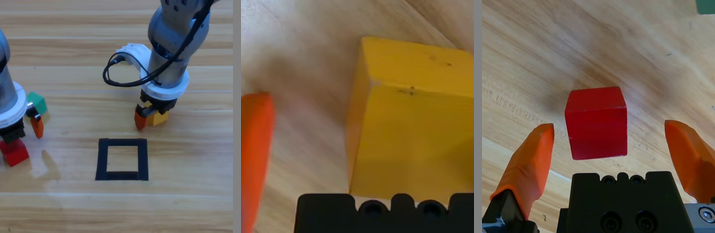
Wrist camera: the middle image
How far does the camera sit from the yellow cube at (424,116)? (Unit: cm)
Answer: I'd say 11.4 centimeters.
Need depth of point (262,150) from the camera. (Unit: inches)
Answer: Looks like 5.1 inches.
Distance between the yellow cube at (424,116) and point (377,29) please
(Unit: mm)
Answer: It comes to 42 millimeters.
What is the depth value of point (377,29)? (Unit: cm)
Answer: About 13.9 centimeters.
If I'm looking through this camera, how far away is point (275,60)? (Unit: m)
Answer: The depth is 0.142 meters.
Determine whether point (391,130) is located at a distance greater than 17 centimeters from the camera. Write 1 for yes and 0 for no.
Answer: 0
